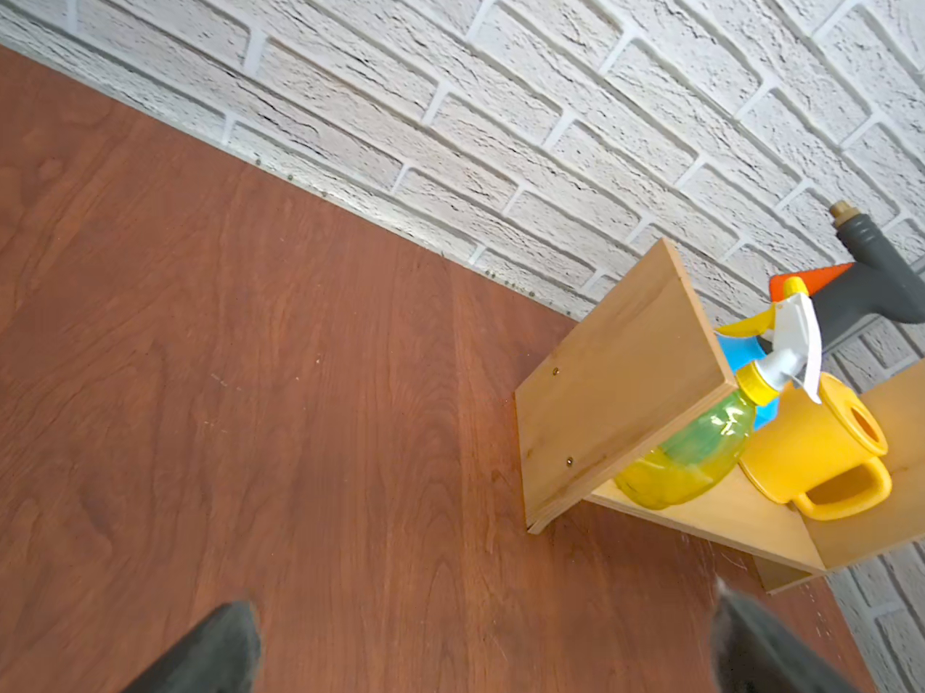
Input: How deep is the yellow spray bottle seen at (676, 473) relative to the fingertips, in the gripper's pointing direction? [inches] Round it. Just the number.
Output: 9
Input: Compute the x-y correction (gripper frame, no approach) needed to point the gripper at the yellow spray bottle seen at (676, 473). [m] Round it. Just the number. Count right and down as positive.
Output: 0.15, 0.18
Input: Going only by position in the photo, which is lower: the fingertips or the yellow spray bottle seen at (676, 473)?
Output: the fingertips
